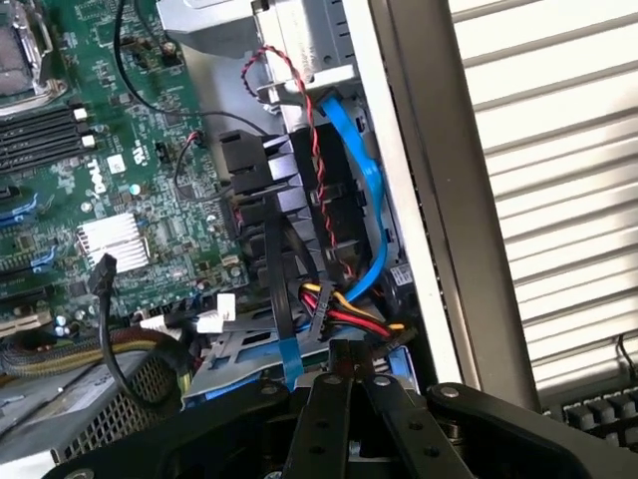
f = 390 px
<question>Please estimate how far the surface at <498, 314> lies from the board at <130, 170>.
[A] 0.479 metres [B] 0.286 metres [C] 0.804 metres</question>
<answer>[B] 0.286 metres</answer>
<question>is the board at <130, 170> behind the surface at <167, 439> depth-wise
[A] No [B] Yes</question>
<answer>[B] Yes</answer>
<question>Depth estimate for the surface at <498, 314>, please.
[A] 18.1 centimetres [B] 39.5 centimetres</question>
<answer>[A] 18.1 centimetres</answer>
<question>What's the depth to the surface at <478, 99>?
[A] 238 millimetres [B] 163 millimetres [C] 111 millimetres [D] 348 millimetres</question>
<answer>[D] 348 millimetres</answer>
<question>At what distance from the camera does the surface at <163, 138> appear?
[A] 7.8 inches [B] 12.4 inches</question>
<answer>[B] 12.4 inches</answer>
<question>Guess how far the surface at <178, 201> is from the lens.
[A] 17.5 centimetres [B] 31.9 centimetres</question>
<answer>[B] 31.9 centimetres</answer>
